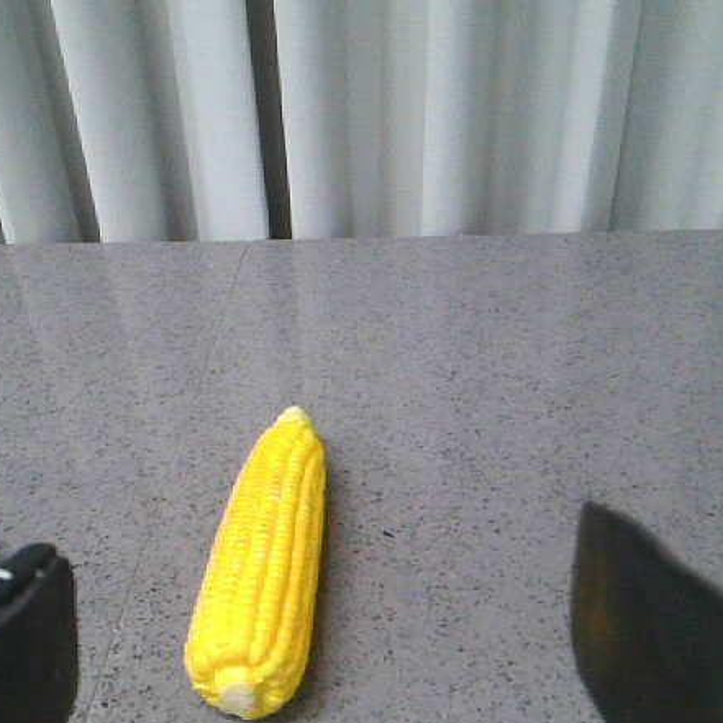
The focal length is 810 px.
[request] With 12 o'clock as straight ahead, which is closer to the direction of the corn for a viewer at the camera looking where it looks: 9 o'clock or 3 o'clock?
[reply] 9 o'clock
[request] Because of the corn, which side of the frame is the safe lane, left or right?
[reply] right
